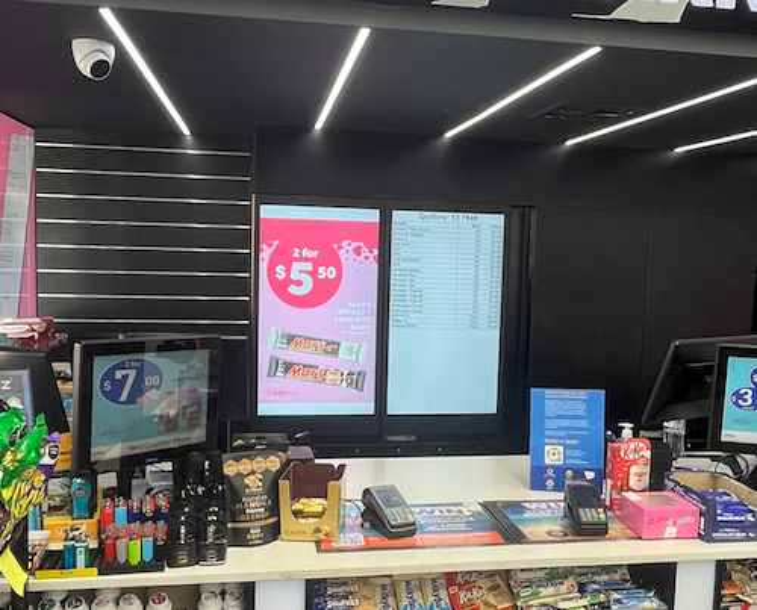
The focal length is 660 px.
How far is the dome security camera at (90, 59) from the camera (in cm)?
245.3
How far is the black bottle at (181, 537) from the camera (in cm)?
172.9
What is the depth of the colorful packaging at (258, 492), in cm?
185.4
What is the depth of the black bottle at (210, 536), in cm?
175.2
